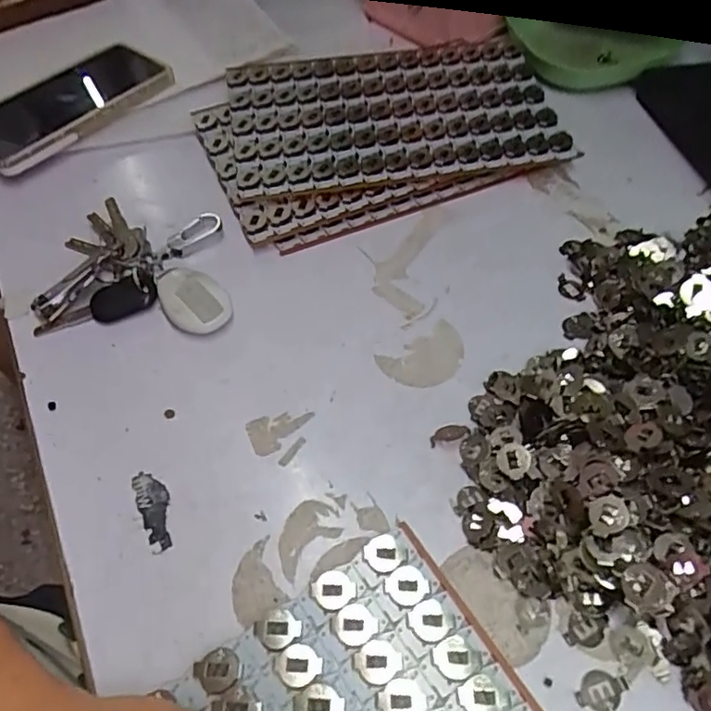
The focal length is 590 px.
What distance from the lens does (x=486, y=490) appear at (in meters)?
0.304

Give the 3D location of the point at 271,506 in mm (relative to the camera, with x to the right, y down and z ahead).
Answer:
(-44, 79, 306)

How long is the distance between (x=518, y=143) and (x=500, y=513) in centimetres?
27.4

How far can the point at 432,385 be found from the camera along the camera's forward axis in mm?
343

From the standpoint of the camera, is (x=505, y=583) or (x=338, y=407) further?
(x=338, y=407)

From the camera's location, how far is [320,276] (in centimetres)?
39.1

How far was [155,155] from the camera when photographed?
0.487 metres

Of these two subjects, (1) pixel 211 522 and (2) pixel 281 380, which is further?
(2) pixel 281 380

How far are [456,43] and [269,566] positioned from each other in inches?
17.36

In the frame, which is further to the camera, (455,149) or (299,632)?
(455,149)

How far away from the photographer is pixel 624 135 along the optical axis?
0.457 m

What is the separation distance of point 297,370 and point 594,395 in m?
0.165

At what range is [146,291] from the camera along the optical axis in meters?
0.386

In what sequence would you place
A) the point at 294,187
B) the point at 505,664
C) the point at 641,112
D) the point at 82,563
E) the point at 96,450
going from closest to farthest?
the point at 505,664, the point at 82,563, the point at 96,450, the point at 294,187, the point at 641,112

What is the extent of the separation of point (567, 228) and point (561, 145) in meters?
0.074

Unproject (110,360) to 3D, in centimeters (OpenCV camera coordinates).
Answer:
(-15.2, 0.3, 36.5)

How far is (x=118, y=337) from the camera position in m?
0.372

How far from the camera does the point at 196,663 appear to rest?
26.3 centimetres

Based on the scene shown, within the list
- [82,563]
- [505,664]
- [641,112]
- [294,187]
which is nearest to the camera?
[505,664]

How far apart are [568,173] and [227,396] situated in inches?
11.64

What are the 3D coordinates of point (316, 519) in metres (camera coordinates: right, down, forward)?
(-0.020, 0.084, 0.302)

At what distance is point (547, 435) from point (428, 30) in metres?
0.356

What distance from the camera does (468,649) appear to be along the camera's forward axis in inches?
10.25
